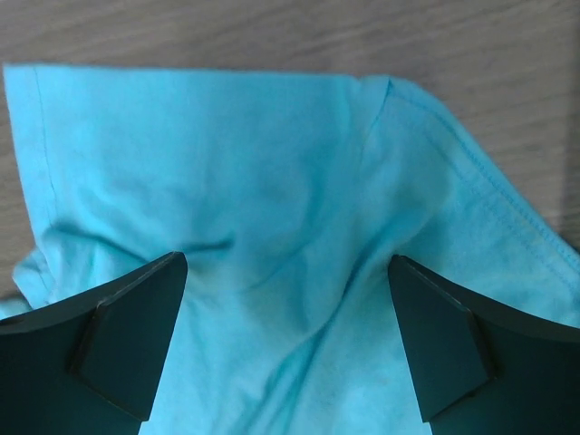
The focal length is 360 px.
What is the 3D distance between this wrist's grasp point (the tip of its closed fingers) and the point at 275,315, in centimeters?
3.8

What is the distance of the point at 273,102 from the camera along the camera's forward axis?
15.3 cm

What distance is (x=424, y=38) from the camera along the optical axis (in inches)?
5.42

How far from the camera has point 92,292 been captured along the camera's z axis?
0.313ft

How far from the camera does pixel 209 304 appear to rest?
0.580 ft

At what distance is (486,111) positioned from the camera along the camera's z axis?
0.450ft

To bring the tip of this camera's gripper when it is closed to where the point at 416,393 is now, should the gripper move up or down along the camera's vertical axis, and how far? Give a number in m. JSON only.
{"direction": "down", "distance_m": 0.040}

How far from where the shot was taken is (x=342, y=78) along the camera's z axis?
14.5 centimetres

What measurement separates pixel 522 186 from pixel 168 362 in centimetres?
19.1

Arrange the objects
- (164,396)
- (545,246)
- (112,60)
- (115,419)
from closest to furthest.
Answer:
(115,419), (545,246), (112,60), (164,396)

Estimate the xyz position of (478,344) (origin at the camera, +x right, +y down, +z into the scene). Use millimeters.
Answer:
(41, 28, 77)

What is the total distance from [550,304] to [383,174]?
86mm

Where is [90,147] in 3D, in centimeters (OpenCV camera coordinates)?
(-10.3, -3.6, 18.1)

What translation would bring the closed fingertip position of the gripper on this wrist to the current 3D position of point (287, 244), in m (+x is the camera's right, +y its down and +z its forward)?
(0.001, -0.006, 0.012)

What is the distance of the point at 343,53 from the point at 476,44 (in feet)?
0.17

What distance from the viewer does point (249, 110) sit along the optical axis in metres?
0.16

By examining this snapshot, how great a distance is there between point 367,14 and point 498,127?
0.07 metres

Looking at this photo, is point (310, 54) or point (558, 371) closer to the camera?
point (558, 371)

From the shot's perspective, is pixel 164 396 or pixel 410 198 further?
pixel 164 396

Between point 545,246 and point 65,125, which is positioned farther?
point 65,125

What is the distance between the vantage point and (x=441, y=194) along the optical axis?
0.14 metres

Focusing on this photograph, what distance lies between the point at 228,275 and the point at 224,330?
0.111 ft

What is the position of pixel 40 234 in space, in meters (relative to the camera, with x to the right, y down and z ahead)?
(-0.139, 0.010, 0.194)

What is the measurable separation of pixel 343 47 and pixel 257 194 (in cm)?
7.1

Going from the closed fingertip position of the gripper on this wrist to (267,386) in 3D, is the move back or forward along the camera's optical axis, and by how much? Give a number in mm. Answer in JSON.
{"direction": "forward", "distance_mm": 32}

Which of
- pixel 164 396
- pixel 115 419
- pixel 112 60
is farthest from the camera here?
pixel 164 396

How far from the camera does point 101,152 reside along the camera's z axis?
0.18 metres
